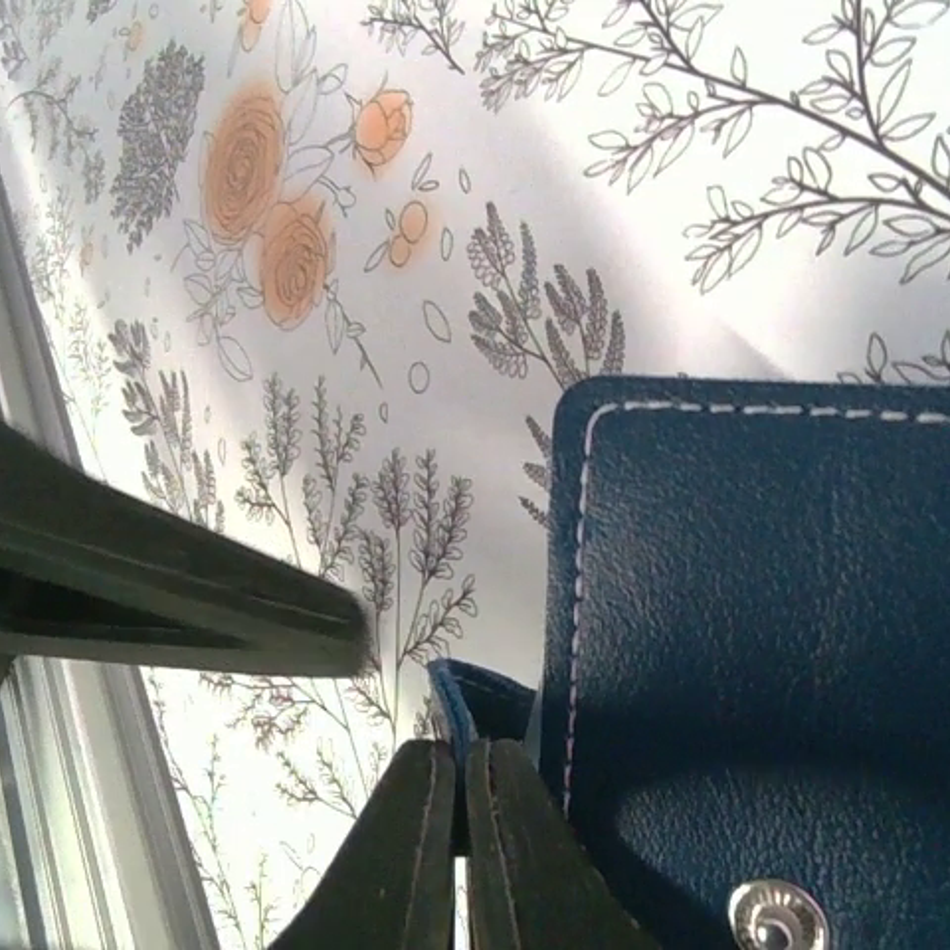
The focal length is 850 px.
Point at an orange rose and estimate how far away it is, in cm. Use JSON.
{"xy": [244, 157], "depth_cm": 22.1}
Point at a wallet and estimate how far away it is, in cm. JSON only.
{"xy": [903, 721], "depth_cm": 8.2}
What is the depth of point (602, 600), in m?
0.095
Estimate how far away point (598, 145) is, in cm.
13.9
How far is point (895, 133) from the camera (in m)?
0.106
